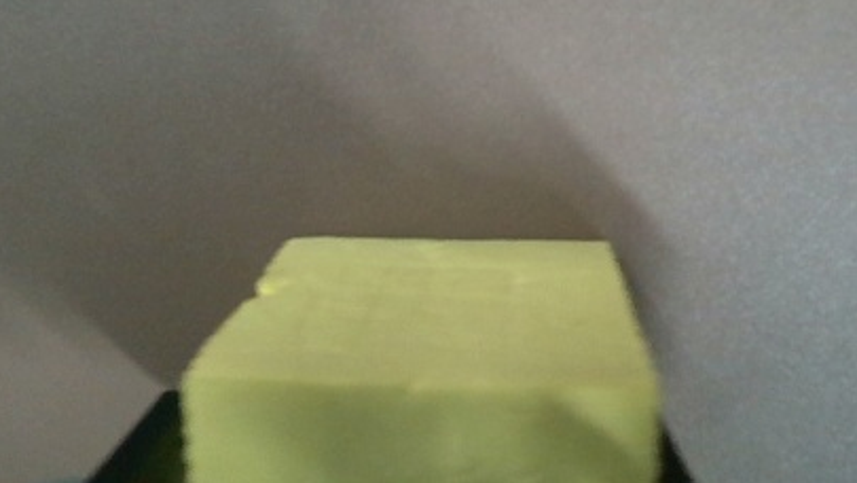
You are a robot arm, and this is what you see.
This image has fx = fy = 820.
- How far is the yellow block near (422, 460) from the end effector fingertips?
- Around 62 mm, I'd say.
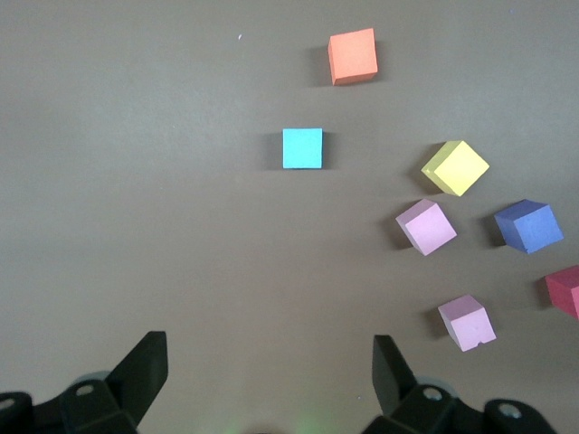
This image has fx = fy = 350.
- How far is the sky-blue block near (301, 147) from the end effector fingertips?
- Around 403 mm, I'd say.
